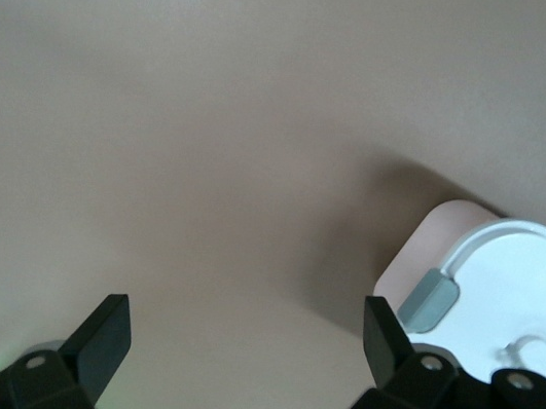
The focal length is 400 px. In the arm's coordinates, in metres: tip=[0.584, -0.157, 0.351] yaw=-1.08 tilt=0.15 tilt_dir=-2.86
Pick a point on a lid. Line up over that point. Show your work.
Lid: pixel (509, 301)
Going straight down, the gripper lands at: (271, 151)
Gap right in the picture ≈ 0.233 m
Gap up in the picture ≈ -0.122 m
Picture right, in the arm's axes = (cos(yaw), sin(yaw)) = (cos(-1.08), sin(-1.08)) = (0.471, -0.882)
Picture up, in the arm's axes = (-sin(yaw), cos(yaw)) = (0.882, 0.471)
Move = gap right × picture right + gap up × picture up = 0.233 × (0.471, -0.882) + (-0.122) × (0.882, 0.471) = (0.002, -0.263) m
Goal = tip + move = (0.584, -0.157) + (0.002, -0.263) = (0.586, -0.420) m
Length of the move = √(0.002² + (-0.263)²) = 0.263 m
Lined up before moving (within 0.02 m)? 0.263 ≥ 0.02, so no
